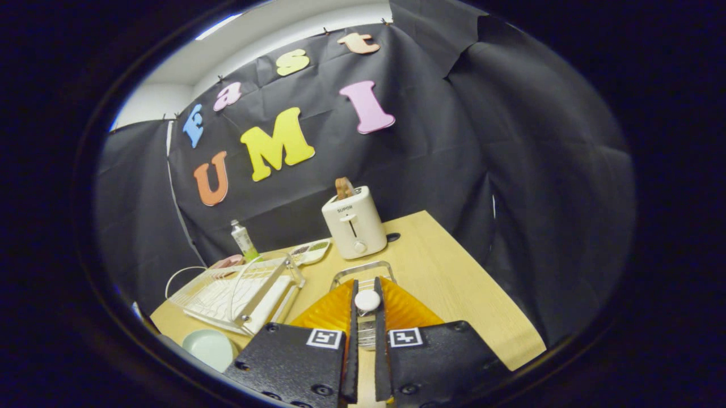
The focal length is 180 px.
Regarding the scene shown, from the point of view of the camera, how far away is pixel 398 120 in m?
0.65

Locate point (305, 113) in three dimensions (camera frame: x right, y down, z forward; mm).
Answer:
(-268, -469, 652)

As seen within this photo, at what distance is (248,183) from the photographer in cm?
71.2

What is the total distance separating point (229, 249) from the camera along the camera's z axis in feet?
2.56

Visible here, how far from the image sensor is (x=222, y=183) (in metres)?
0.71

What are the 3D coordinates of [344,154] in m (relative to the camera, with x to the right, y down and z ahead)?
(-0.093, -0.244, 0.687)

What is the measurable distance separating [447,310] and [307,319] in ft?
0.65

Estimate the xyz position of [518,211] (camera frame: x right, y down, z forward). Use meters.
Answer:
(0.577, 0.014, 0.522)

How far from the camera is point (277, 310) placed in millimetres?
267

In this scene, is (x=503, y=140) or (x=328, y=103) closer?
(x=503, y=140)

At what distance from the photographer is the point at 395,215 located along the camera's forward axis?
2.400ft

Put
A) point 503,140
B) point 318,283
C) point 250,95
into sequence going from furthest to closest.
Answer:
1. point 250,95
2. point 503,140
3. point 318,283

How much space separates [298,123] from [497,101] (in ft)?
2.60

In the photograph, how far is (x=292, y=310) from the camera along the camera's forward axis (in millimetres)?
268

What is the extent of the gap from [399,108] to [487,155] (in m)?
0.43

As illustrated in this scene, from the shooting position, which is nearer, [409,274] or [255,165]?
[409,274]

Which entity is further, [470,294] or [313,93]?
[313,93]

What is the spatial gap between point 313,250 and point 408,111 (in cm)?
70.9

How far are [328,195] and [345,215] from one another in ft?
1.13

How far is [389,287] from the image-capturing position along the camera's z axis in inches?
4.77

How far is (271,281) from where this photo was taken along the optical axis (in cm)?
27.8

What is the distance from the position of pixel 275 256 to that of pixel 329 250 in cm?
27.2

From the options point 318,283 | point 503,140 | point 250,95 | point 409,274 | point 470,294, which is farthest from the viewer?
point 250,95
